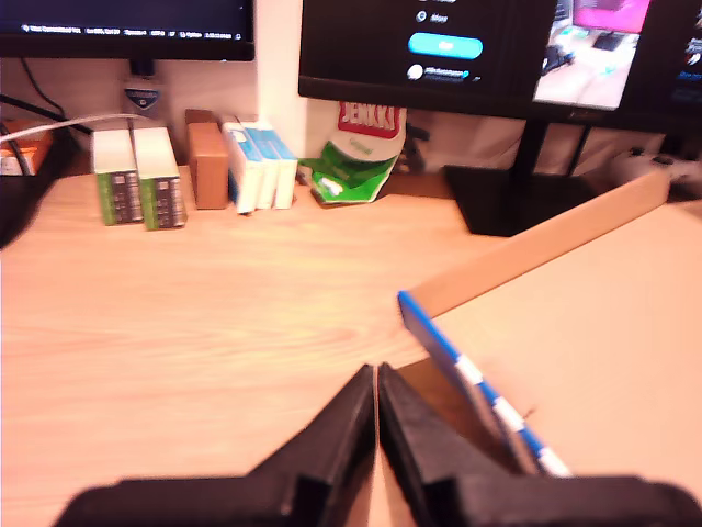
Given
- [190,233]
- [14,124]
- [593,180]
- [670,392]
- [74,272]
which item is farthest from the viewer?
[593,180]

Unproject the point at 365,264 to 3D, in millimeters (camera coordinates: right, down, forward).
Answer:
(2, -8, 432)

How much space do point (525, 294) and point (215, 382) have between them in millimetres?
186

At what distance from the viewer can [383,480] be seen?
25.5 cm

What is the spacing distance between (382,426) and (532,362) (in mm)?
141

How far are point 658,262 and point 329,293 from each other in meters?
0.221

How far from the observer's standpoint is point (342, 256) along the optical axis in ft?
1.438

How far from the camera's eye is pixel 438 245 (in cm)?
47.7

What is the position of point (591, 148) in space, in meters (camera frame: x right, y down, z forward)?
(0.299, -0.164, 0.655)

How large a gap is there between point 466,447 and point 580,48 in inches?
18.49

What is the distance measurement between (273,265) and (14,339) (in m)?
0.182

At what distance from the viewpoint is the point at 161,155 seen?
457 mm

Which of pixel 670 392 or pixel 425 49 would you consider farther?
pixel 425 49

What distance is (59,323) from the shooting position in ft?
1.065

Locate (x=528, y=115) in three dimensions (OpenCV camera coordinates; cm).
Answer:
(15.9, -15.2, 48.1)

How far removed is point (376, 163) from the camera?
0.552 m

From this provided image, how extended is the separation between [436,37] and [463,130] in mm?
193

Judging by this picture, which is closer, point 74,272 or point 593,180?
point 74,272

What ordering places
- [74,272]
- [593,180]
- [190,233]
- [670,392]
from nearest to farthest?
1. [670,392]
2. [74,272]
3. [190,233]
4. [593,180]

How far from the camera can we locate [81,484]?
0.234m

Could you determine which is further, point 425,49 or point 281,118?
point 281,118

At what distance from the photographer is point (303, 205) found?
0.515 metres

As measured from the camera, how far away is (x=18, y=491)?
0.227 metres
